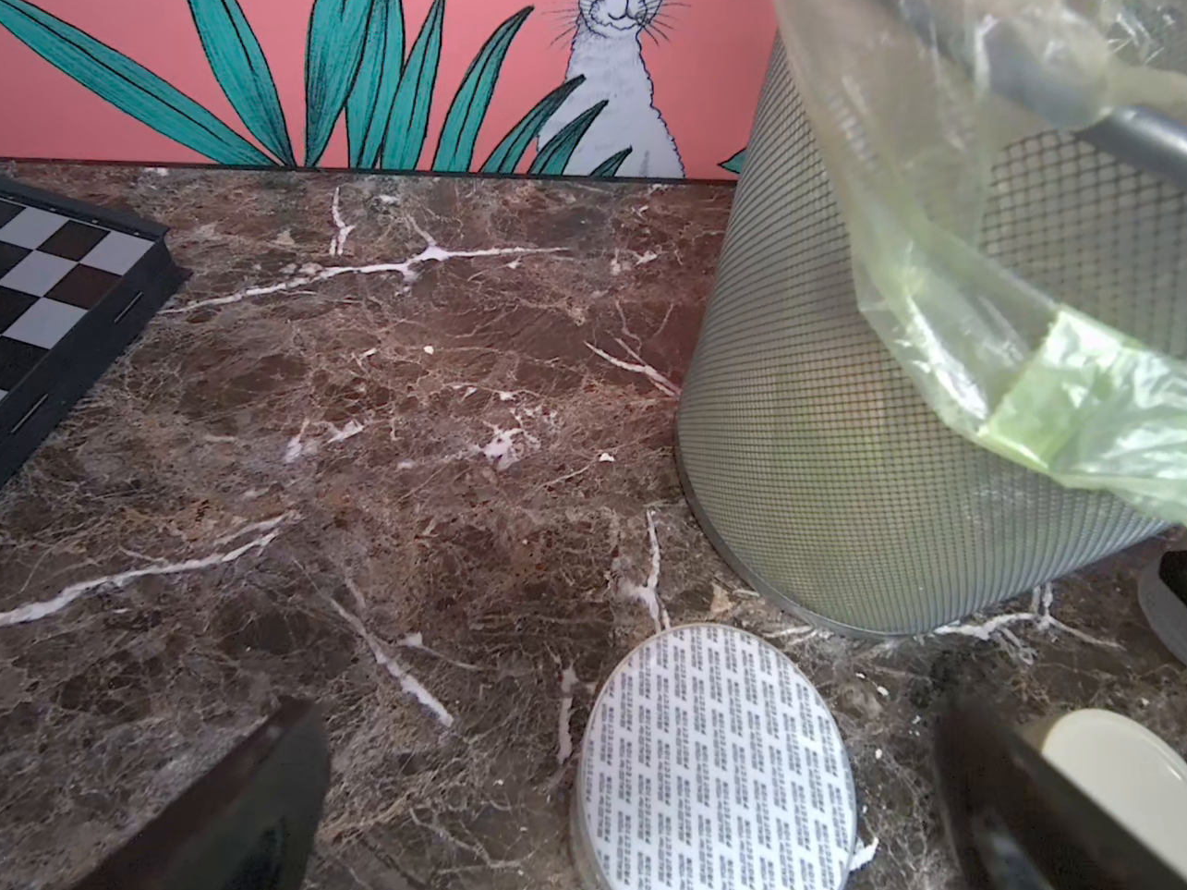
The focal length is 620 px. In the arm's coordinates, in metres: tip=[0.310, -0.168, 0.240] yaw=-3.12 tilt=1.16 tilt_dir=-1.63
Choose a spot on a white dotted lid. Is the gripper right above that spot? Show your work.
White dotted lid: at (716, 784)
Going straight down, the gripper lands at: (534, 854)
Gap right in the picture ≈ 0.044 m
Gap up in the picture ≈ 0.008 m
Picture right, in the arm's axes = (cos(yaw), sin(yaw)) = (cos(-3.12), sin(-3.12)) = (-1.000, -0.022)
Picture up, in the arm's axes = (-sin(yaw), cos(yaw)) = (0.022, -1.000)
Move = gap right × picture right + gap up × picture up = 0.044 × (-1.000, -0.022) + 0.008 × (0.022, -1.000) = (-0.044, -0.009) m
Target = tip + move = (0.310, -0.168) + (-0.044, -0.009) = (0.266, -0.177) m
Length of the move = √((-0.044)² + (-0.009)²) = 0.045 m
Lined up (within 0.02 m)? 0.045 ≥ 0.02, so no
